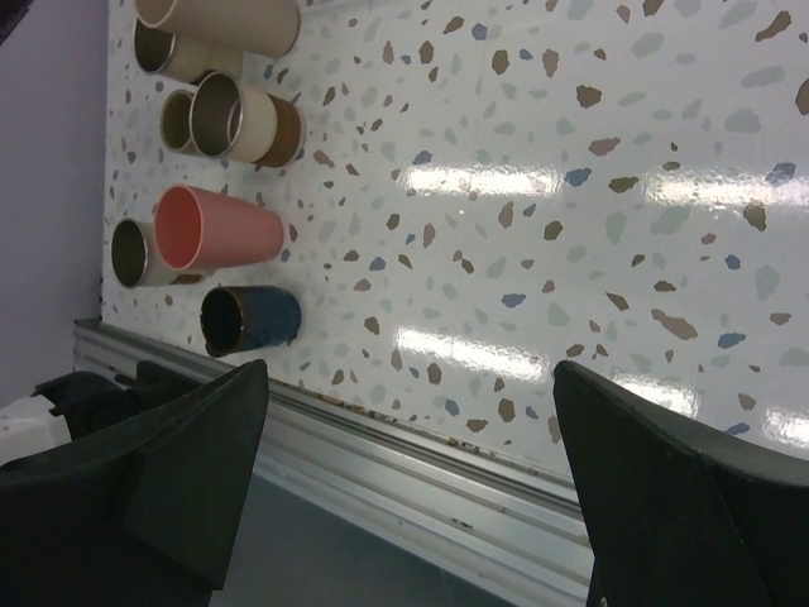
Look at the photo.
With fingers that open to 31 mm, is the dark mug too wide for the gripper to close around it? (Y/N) Y.
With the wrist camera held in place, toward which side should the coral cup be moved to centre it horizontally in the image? Right.
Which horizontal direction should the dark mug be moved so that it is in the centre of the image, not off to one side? Right.
